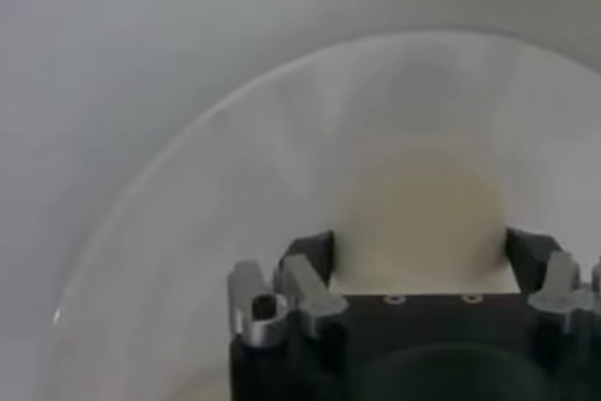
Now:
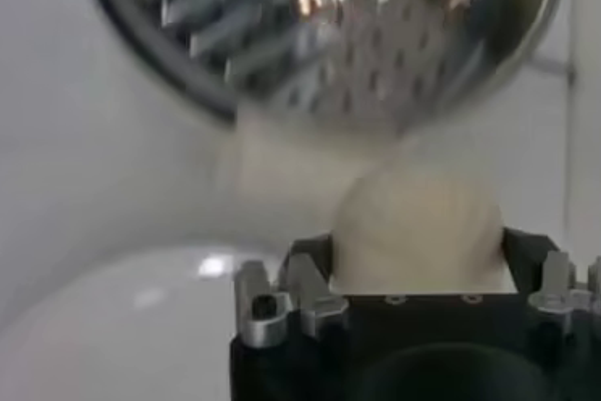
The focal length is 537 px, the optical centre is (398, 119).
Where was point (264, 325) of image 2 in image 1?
on the gripper
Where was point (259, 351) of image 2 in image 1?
on the gripper
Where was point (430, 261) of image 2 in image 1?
moved
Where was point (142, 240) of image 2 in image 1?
[349, 37]
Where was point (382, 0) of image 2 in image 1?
out of view
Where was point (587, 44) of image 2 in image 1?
out of view
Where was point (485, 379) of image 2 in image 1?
on the gripper
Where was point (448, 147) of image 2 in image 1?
out of view
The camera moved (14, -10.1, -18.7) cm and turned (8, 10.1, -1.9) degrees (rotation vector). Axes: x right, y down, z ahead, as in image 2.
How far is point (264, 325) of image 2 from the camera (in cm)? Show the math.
Same point in image 1: it moves with the camera, so can't triangulate
Depth by eye ≈ 14.4 cm
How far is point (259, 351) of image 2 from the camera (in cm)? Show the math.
Same point in image 1: it moves with the camera, so can't triangulate
Depth by eye ≈ 14.2 cm
